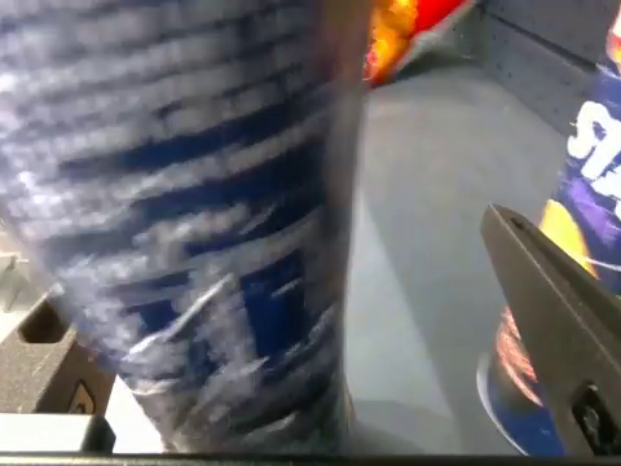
**I'd like the distance from the camera to the surface at x=606, y=128. I need it in inches.**
4.6 inches.

**Does the camera see the surface at x=506, y=135 at a greater distance than the surface at x=384, y=253? Answer yes or no.**
Yes.

**For my depth test, please say which of the surface at x=586, y=214 and the surface at x=422, y=284 is the farther object.**
The surface at x=422, y=284.

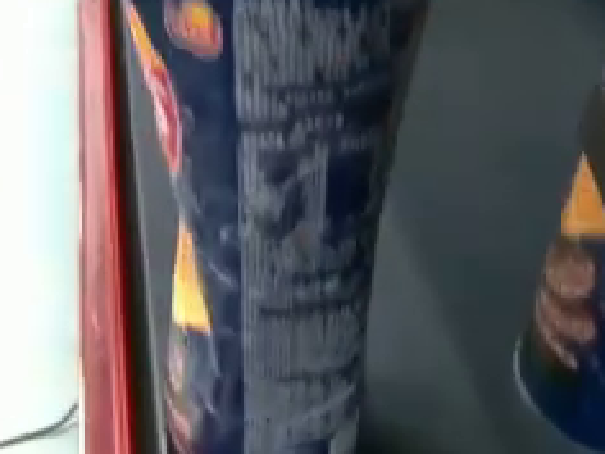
**I'd like the distance from the camera to the surface at x=129, y=365. I need it in inches.**
14.2 inches.

**Does the camera see the surface at x=490, y=26 at a greater distance than the surface at x=588, y=278? Answer yes or no.**
Yes.

**For my depth test, please say which of the surface at x=503, y=416 and the surface at x=185, y=421 is the farther object.**
The surface at x=503, y=416.

